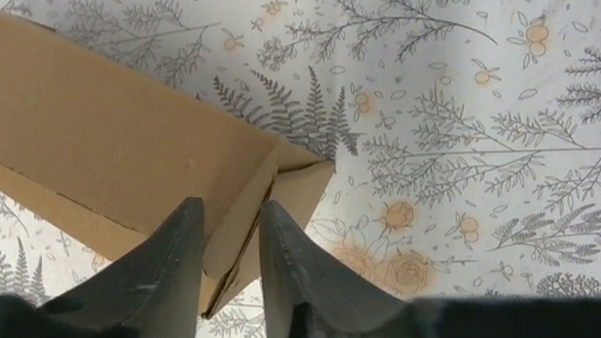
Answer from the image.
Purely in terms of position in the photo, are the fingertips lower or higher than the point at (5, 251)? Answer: higher
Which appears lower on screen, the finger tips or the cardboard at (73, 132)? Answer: the finger tips
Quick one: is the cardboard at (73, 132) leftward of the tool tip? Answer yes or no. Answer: yes
